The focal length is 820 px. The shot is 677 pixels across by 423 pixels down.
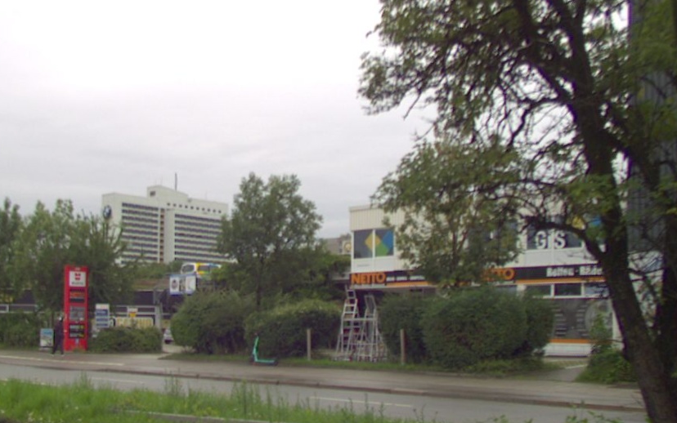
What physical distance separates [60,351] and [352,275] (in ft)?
61.7

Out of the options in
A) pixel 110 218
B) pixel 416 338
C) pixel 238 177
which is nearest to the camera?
pixel 416 338

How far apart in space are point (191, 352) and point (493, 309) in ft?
48.5

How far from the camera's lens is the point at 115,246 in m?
42.9

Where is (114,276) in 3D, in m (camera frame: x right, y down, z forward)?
(-11.79, 3.27, 41.95)

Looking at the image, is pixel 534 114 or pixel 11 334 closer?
pixel 534 114

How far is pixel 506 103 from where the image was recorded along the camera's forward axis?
722 centimetres

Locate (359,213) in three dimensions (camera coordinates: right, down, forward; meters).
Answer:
(1.03, 0.16, 46.03)

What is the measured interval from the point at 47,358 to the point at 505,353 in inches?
851

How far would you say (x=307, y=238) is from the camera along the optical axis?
34701mm

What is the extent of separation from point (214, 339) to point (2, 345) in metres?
19.0

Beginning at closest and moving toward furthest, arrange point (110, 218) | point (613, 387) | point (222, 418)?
point (222, 418), point (613, 387), point (110, 218)

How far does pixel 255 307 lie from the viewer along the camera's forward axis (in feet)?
115

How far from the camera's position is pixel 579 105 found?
6861 mm

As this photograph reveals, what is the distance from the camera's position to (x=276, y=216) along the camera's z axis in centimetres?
3249

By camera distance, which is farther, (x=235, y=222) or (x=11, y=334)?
(x=11, y=334)

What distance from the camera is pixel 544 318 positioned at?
27178mm

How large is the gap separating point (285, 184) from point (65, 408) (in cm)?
2366

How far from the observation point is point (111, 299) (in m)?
43.9

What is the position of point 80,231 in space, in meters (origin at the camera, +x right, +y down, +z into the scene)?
(-13.97, 0.95, 42.89)

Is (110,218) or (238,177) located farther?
(110,218)

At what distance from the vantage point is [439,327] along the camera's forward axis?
1026 inches

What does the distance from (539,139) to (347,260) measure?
1716 inches
